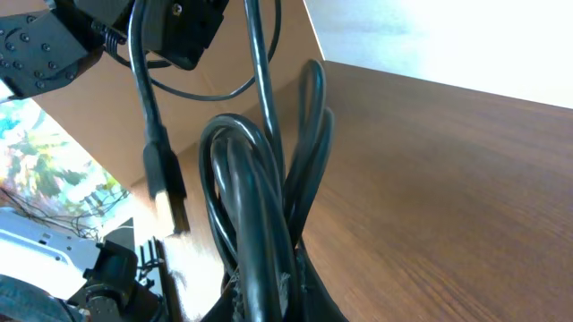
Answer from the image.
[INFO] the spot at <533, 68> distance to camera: 0.50 metres
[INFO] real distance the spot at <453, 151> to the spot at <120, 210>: 2.63 metres
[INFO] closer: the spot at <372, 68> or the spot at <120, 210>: The spot at <372, 68>
